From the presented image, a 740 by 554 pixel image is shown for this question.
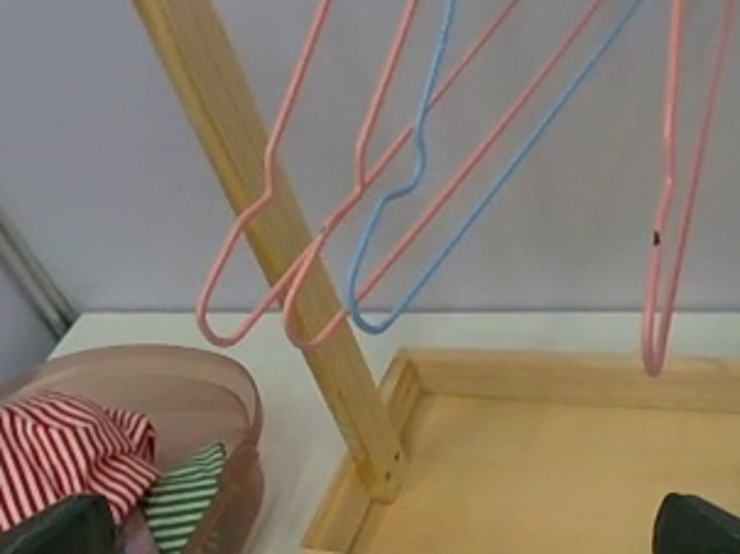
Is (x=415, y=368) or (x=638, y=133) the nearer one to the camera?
(x=638, y=133)

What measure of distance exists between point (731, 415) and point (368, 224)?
1.212 ft

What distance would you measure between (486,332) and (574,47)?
0.296 meters

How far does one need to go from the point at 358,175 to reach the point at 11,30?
1.168 feet

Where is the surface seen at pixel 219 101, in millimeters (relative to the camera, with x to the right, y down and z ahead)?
(-88, -102, 581)

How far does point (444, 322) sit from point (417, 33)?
0.298 metres

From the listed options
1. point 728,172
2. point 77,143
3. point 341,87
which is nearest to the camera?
point 728,172

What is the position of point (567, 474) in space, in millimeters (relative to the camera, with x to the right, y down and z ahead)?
(157, 157, 748)

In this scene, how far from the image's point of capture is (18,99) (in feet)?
3.201

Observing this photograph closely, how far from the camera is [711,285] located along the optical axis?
0.835 m

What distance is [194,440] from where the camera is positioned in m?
0.864

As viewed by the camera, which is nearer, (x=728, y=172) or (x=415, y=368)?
(x=728, y=172)

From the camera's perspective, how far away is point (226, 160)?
591mm

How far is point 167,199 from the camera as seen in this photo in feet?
3.285

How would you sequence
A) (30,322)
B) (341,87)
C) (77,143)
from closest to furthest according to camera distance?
(341,87) < (77,143) < (30,322)

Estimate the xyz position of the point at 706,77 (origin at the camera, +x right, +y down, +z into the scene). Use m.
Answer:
(0.246, -0.144, 0.712)

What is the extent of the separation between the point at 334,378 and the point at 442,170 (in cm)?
24.2

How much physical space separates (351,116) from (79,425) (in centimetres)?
34.6

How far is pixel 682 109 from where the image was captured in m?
0.735

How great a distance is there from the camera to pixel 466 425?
82.7 centimetres

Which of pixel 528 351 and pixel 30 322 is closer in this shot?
pixel 528 351

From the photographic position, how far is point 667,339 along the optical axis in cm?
83.7

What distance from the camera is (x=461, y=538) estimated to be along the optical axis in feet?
2.400
